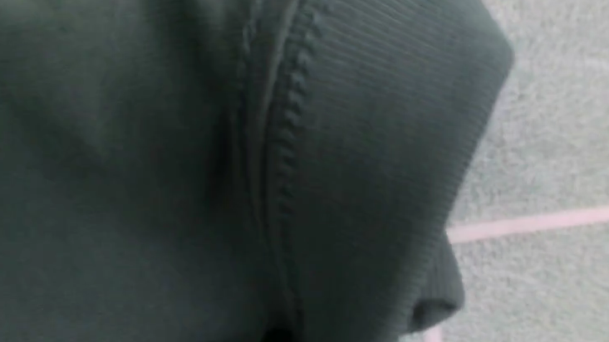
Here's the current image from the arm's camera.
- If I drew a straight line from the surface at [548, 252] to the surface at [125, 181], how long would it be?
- 7 centimetres.
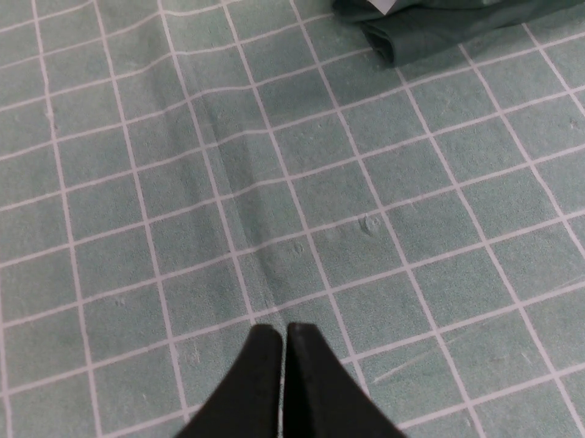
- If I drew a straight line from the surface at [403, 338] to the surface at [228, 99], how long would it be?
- 19 centimetres.
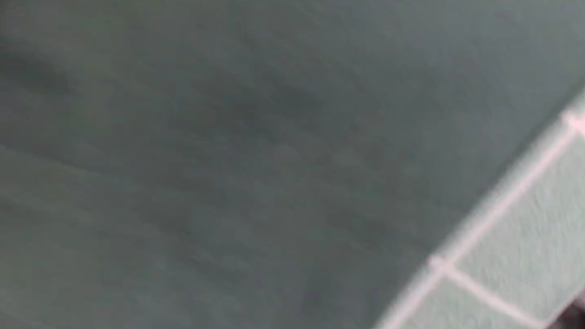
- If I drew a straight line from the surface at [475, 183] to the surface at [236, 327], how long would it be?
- 7 centimetres.
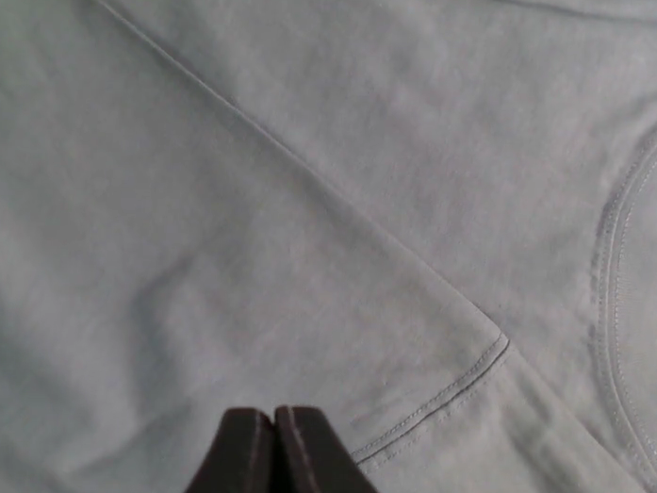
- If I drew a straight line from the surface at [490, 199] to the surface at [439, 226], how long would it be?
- 2 centimetres.
